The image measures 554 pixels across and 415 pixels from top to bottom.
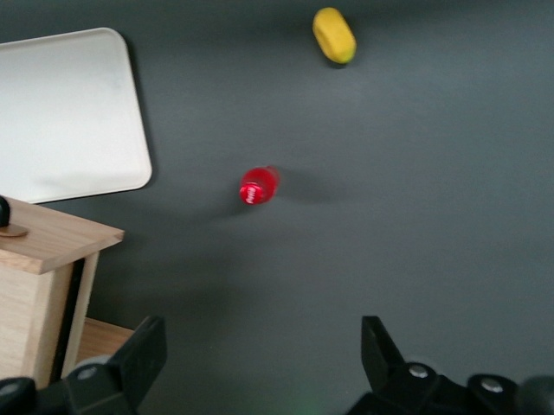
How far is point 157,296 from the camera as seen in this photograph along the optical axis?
2.066 feet

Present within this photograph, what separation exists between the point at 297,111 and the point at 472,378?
52.5cm

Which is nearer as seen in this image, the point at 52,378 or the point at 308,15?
the point at 52,378

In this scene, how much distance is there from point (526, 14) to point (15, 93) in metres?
0.869

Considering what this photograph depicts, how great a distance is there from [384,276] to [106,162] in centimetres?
54.4

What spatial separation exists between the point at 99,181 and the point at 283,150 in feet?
1.092

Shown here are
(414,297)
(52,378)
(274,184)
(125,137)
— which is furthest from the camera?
(414,297)

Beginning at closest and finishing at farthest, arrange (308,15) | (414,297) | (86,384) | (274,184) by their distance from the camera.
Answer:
(86,384), (274,184), (308,15), (414,297)

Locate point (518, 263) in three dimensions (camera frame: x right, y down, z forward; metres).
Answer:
(0.443, 0.103, 0.616)

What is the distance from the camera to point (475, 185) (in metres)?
0.592

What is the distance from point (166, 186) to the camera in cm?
59.5

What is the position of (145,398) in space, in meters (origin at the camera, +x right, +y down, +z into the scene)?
(-0.273, 0.385, 0.667)

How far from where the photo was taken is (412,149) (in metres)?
0.581

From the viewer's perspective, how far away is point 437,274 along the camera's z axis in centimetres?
62.0

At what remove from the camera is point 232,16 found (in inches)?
21.51

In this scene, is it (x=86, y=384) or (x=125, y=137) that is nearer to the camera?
(x=86, y=384)

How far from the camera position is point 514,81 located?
56.2cm

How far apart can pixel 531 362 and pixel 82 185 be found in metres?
0.919

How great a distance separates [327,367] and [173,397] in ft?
1.037

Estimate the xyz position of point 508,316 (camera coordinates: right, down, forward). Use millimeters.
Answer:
(437, 208, 634)

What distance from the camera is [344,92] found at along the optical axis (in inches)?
22.28

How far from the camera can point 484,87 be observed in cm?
56.3

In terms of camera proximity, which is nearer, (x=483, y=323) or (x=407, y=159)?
(x=407, y=159)
